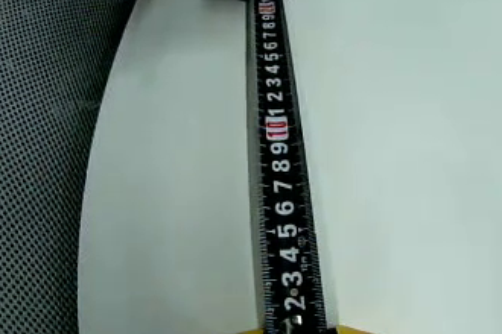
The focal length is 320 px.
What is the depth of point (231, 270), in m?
0.140
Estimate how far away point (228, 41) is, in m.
0.198
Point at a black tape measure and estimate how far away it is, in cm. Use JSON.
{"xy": [294, 319], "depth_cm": 11.0}
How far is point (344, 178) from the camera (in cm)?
15.7
